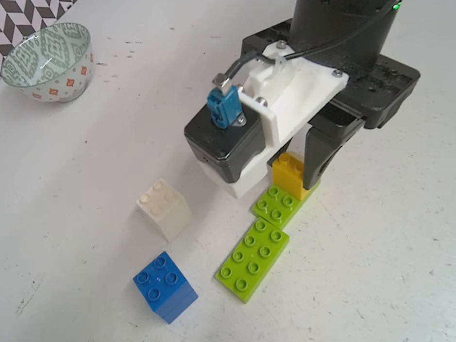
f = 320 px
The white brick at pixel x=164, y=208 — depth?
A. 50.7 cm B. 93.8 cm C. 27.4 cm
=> C.
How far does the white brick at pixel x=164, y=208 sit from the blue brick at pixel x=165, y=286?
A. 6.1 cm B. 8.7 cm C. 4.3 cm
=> A.
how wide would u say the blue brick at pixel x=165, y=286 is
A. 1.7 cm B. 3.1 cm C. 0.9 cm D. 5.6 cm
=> B.
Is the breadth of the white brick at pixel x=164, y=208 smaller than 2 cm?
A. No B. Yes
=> A.
